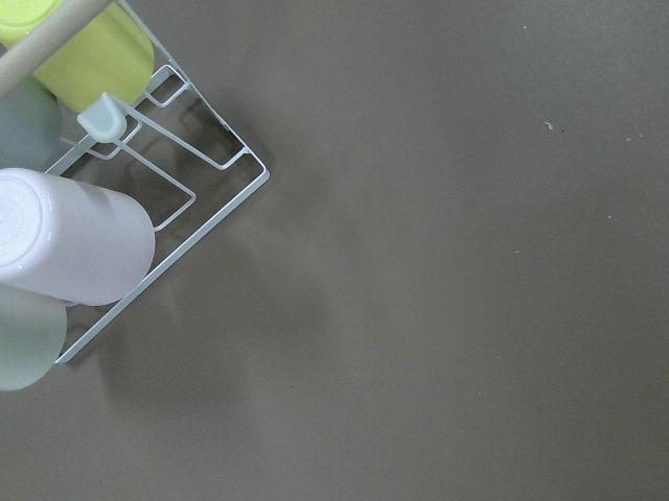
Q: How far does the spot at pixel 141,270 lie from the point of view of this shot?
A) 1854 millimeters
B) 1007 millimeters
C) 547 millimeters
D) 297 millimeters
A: D)
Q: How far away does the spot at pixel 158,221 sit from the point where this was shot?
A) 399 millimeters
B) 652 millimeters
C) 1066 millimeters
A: A)
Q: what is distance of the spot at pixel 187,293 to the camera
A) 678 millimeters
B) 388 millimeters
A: B)
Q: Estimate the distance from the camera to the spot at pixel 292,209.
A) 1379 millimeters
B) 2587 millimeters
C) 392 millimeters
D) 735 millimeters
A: C)
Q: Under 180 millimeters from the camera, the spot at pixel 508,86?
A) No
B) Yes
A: A)
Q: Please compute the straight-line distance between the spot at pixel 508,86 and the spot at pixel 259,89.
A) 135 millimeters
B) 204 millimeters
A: B)
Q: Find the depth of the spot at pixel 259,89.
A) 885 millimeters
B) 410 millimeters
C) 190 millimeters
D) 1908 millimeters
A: B)
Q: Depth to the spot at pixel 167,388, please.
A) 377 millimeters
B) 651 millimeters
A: A)
